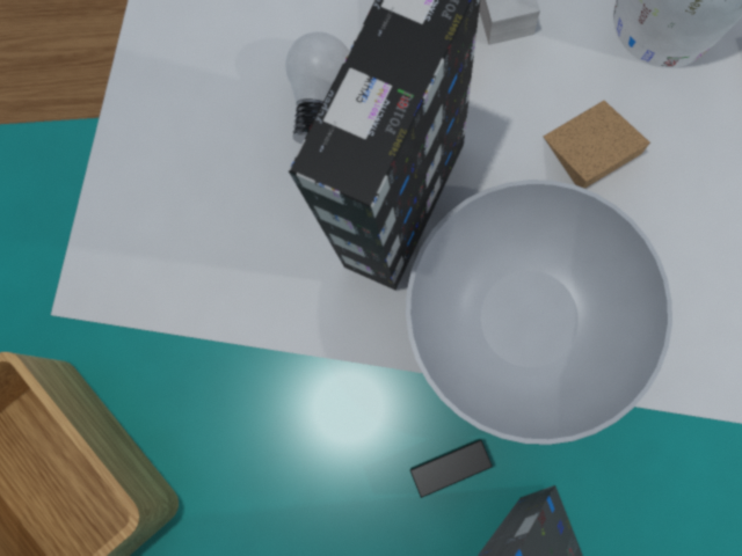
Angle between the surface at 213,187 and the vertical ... 90°
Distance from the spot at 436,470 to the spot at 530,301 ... 13 centimetres
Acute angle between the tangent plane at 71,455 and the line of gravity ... 90°
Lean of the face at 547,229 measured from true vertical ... 45°
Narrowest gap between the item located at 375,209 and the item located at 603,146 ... 6 centimetres
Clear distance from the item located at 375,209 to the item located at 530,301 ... 1 centimetre
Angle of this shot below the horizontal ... 79°
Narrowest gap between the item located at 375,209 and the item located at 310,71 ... 4 centimetres
